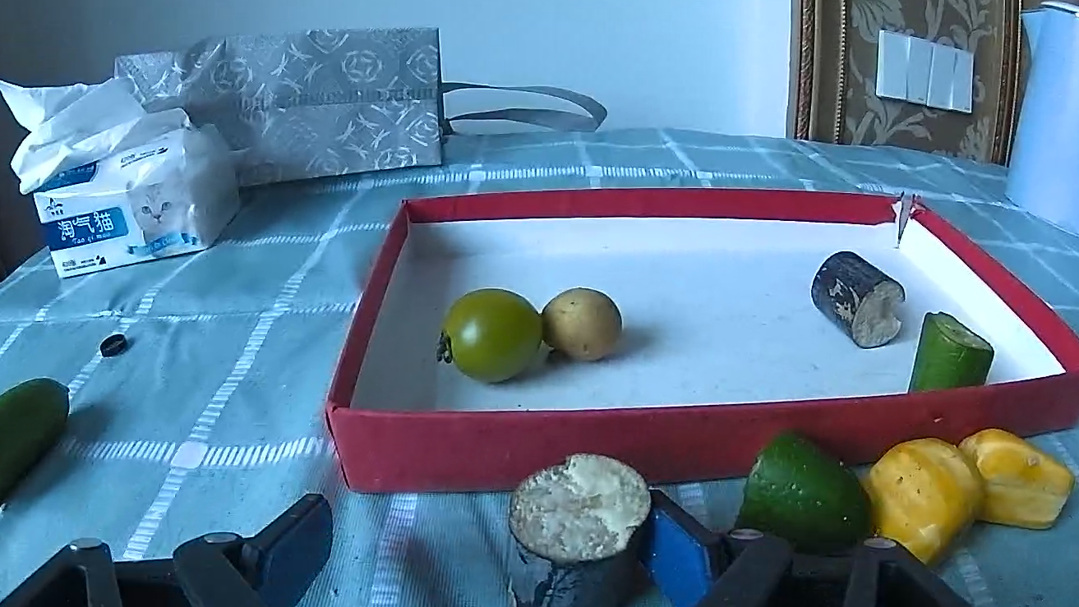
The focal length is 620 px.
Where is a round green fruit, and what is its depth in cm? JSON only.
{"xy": [491, 331], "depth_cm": 21.8}
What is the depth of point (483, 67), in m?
0.710
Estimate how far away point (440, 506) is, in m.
0.185
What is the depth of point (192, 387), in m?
0.248
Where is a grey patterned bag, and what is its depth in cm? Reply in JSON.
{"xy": [323, 101], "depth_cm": 46.2}
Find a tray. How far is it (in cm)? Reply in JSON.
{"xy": [725, 360], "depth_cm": 23.9}
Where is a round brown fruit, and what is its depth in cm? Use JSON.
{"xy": [583, 324], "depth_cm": 22.6}
